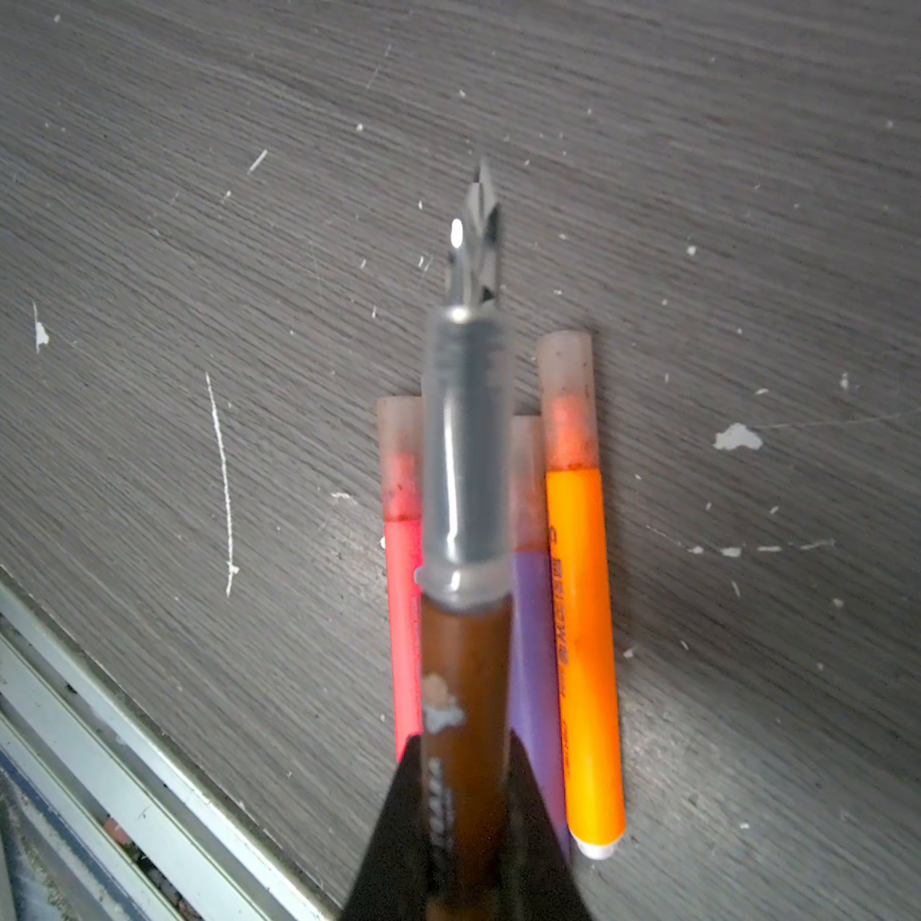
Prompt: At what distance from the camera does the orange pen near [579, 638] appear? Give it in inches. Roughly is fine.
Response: The depth is 5 inches.

